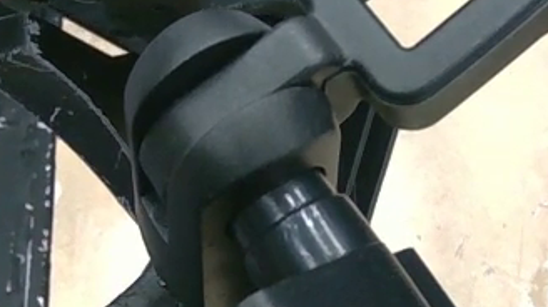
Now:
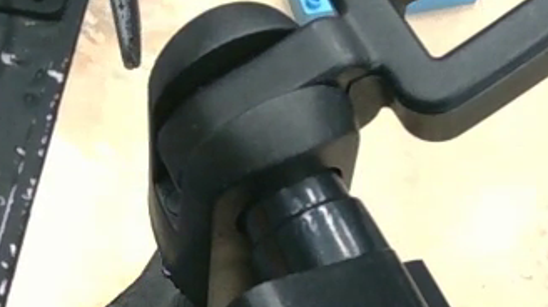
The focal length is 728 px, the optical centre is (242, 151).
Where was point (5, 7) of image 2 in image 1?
out of view
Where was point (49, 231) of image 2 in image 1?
[70, 275]
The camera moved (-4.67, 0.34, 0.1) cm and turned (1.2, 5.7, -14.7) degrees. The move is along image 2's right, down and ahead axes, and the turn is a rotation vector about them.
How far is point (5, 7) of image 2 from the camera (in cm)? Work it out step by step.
Match in image 1: out of view, so can't triangulate
Depth ~ 44.6 cm
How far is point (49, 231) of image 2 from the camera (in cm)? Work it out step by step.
Match in image 1: (70, 275)
Lens distortion: small
Without the rotation = (70, 275) rotated by (-1.2, -5.7, 14.7) degrees = (-38, 236)
Parallax in x = -38 - 49 = -87 px
Pixels from centre = -38 - 242 = -280 px
Depth = (focal length * move right - pixels from centre * move ahead) / parallax = (728 * (-4.67) - (-280) * 0.1) / (-87) = (-3399.76 - (-28)) / (-87) = -3371.76 / (-87) = 38.8 cm
